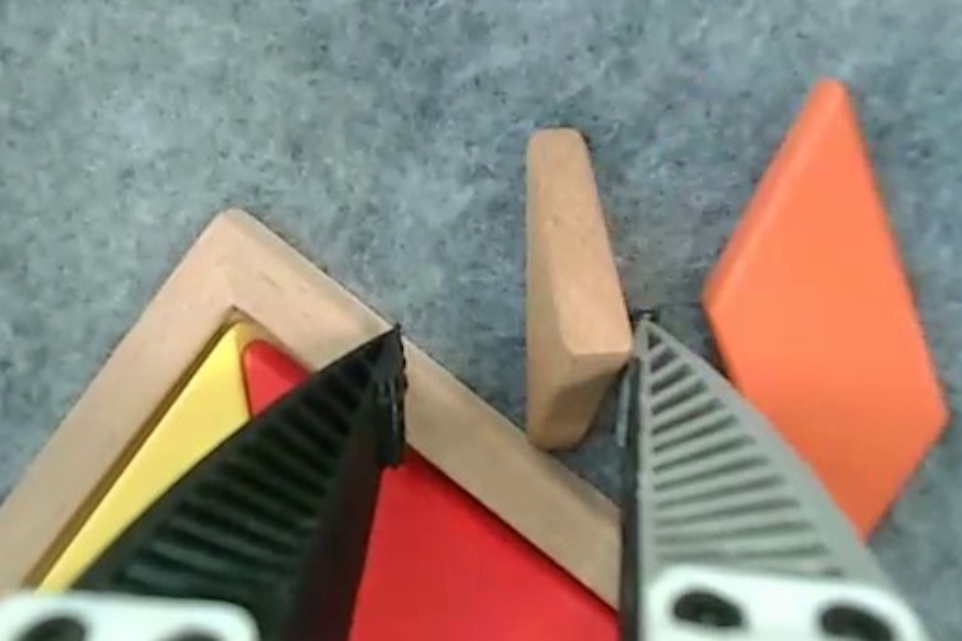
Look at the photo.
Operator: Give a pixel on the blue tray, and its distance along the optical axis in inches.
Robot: I don't see any blue tray in this image.
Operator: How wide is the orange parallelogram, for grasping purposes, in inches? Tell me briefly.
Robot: Just about 1.0 in.
